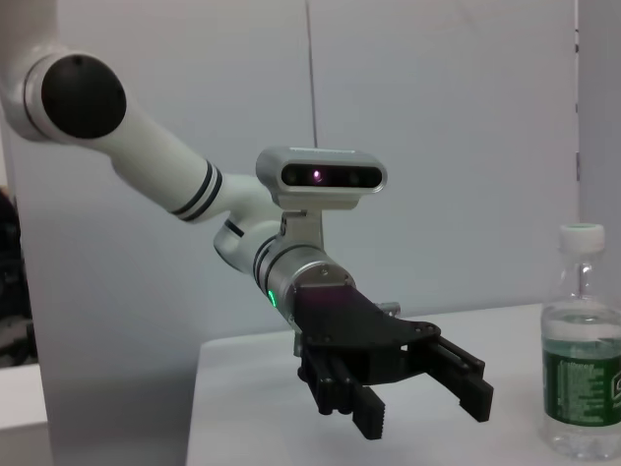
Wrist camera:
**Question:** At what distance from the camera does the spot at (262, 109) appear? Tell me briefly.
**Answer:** Somewhere near 815 mm.

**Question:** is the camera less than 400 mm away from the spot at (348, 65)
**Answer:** no

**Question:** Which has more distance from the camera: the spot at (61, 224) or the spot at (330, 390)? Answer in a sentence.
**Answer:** The spot at (61, 224) is further.

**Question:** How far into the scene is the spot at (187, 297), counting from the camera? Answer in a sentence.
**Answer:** That's 821 mm.

